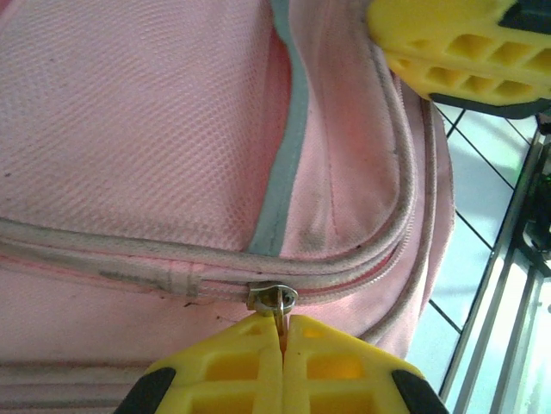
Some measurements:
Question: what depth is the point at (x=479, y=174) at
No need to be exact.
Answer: 36 cm or so.

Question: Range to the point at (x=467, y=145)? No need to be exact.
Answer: Depth: 37 cm.

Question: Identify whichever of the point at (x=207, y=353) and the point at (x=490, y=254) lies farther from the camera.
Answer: The point at (x=490, y=254) is the farther one.

